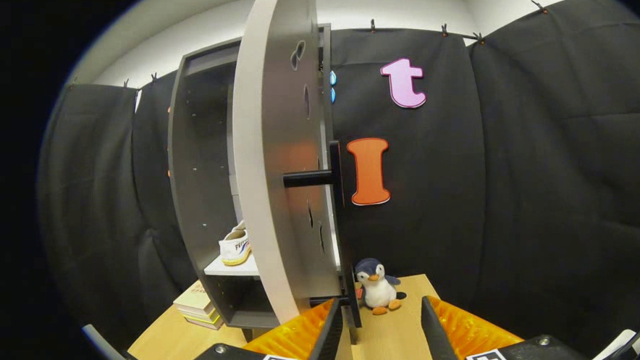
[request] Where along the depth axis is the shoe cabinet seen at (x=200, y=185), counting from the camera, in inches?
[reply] 23.1 inches
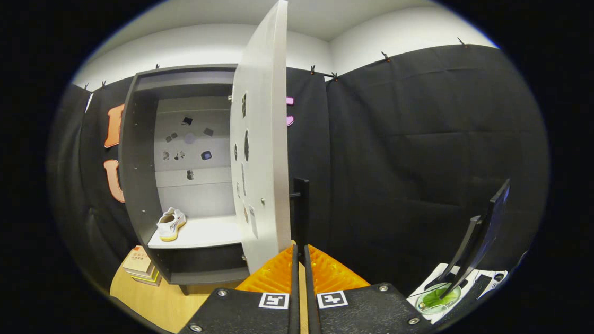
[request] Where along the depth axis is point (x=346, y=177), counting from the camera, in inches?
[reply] 42.7 inches
